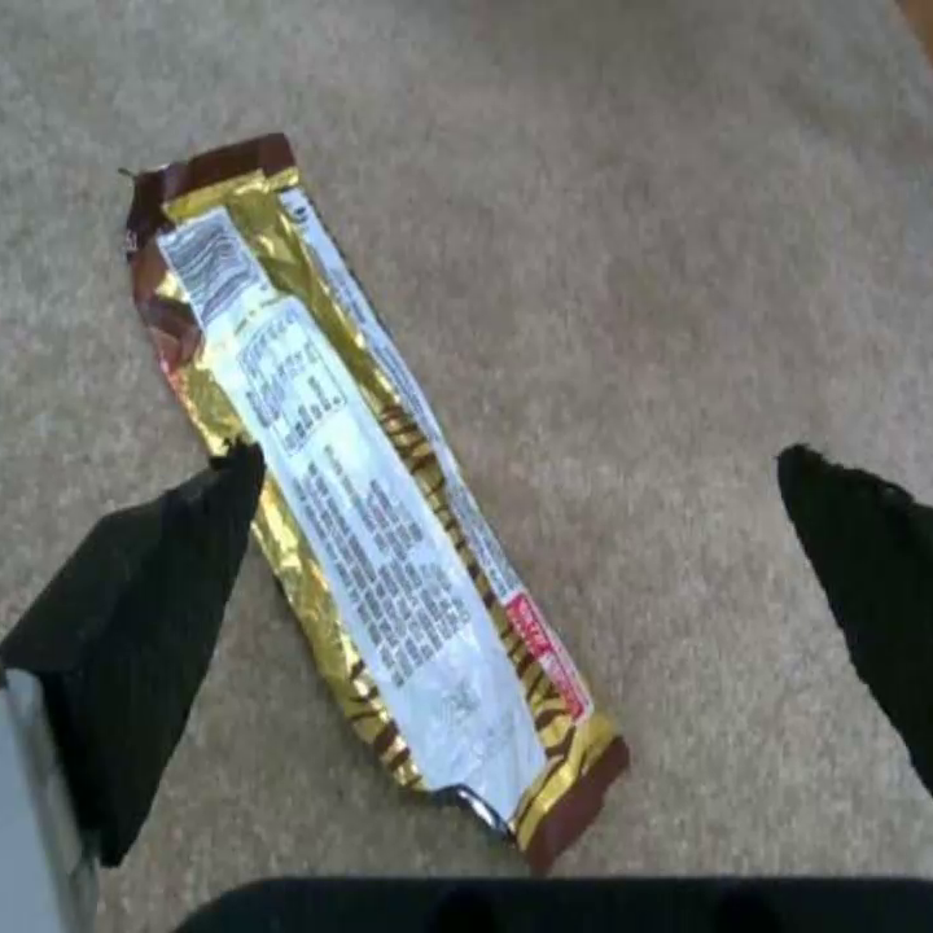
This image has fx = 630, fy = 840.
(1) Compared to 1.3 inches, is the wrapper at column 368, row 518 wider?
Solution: Yes
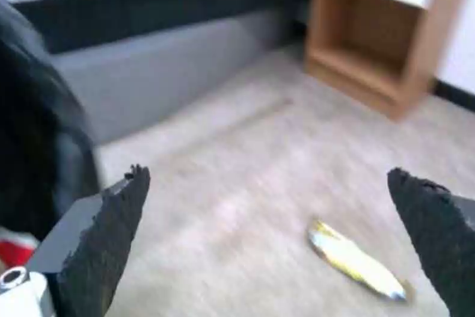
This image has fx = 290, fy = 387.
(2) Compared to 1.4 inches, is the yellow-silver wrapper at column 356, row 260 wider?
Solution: Yes
